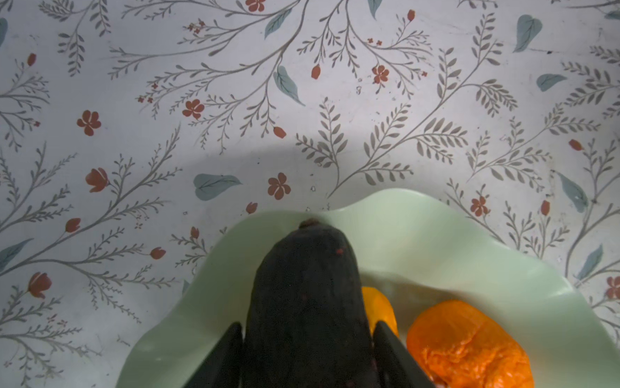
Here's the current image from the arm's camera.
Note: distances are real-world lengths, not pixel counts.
Between the spot at pixel (81, 360) and the spot at pixel (405, 41), the distance is 0.305 m.
As the crow flies, the spot at pixel (215, 235) to the spot at pixel (37, 107) is 0.155 m.
Measured in 3D, the distance from the spot at pixel (422, 319) to the spot at pixel (60, 43) is 0.300 m.
The picture puts the spot at pixel (303, 9) at a depth of 0.182 m.
Behind the spot at pixel (422, 319), at a greater camera distance, sits the spot at pixel (37, 107), by 0.039 m.
The spot at pixel (215, 235) appears at a camera distance of 0.161 m.
Seen from the camera, the spot at pixel (81, 360) lies at a depth of 0.150 m.
